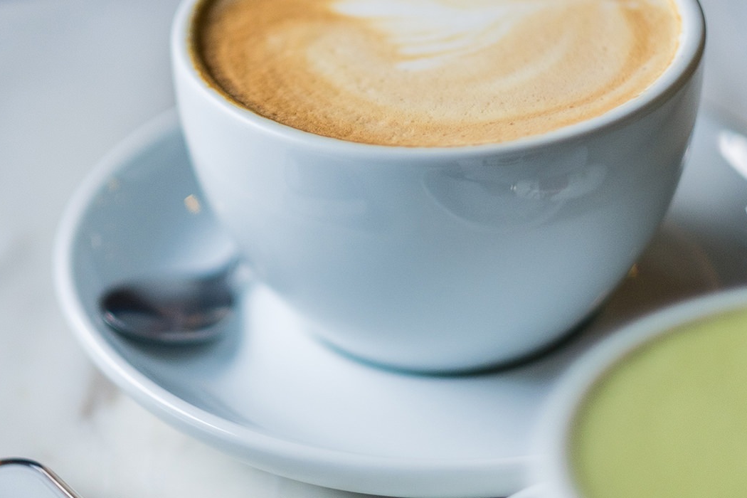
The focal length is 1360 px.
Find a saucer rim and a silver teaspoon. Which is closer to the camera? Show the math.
Saucer rim: at (176, 403), depth ~ 23.9 cm
Silver teaspoon: at (171, 306), depth ~ 29.2 cm
Depths: 23.9 < 29.2
Answer: saucer rim
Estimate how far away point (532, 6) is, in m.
0.280
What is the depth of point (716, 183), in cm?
30.6
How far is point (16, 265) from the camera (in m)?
0.314
